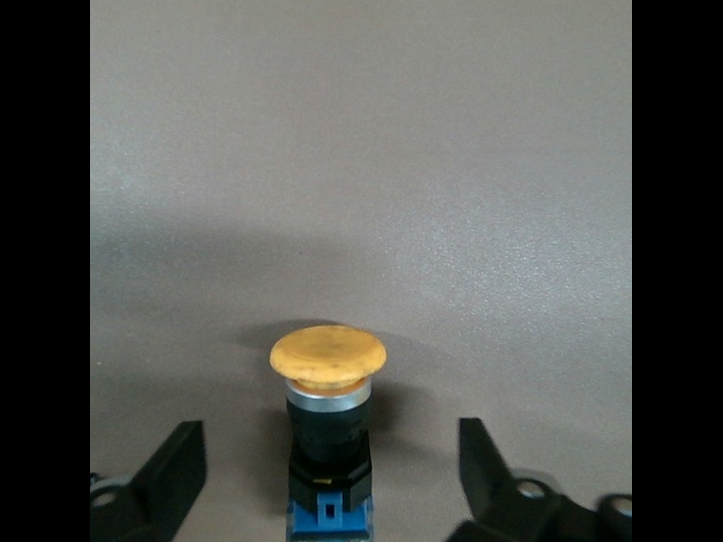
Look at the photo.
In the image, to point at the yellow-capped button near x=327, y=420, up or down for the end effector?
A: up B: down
A

